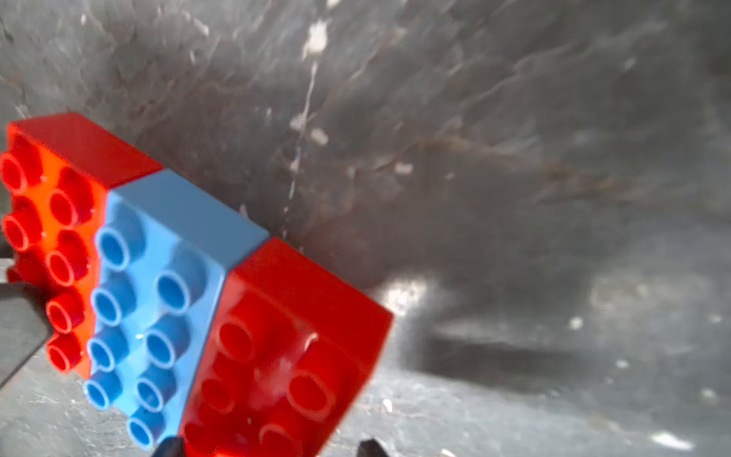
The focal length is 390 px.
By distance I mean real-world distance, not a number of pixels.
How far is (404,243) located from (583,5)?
0.171 feet

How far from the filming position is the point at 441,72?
0.08m

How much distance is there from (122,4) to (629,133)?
0.12 metres

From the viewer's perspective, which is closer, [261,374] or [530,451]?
[261,374]

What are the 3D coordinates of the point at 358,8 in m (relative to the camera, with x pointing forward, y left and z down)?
(0.082, 0.002, -0.042)

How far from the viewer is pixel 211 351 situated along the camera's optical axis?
81mm

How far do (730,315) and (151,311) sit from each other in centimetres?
11.5

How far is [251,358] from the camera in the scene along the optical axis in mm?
75

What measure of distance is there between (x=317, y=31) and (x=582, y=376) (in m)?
0.09

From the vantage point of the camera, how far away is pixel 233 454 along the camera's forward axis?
0.288ft

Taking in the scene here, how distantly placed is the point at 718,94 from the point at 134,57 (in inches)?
4.89

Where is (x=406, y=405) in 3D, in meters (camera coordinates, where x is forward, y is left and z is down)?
(0.118, -0.011, 0.049)

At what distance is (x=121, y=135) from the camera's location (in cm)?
11.1

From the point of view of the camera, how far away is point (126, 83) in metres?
0.10

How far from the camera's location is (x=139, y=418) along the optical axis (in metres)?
0.09

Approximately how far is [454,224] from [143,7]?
0.310 feet

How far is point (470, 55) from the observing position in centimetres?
8.1

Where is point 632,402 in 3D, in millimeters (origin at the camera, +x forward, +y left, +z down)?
(99, -56, 36)

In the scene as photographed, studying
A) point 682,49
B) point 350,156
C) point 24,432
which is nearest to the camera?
point 682,49

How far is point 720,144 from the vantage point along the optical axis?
7.8 centimetres

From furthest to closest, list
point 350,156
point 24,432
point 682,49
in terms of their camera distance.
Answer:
point 24,432
point 350,156
point 682,49

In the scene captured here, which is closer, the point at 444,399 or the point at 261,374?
the point at 261,374

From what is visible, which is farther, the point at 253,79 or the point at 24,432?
the point at 24,432
